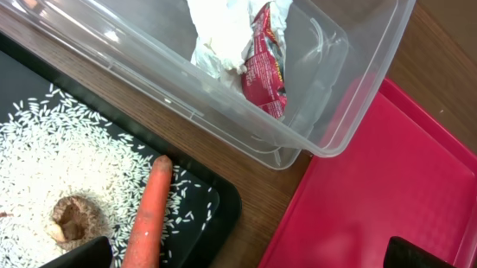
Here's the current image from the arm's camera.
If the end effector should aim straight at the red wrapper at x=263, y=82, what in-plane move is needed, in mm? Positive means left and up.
[-11, 18]
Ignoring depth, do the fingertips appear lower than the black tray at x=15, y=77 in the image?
yes
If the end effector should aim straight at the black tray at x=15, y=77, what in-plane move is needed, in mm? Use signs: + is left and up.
[194, 27]
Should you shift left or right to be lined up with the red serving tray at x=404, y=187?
right
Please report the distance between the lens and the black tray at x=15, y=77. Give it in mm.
228
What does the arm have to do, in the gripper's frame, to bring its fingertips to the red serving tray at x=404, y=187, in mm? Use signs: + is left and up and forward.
[-204, -132, 241]
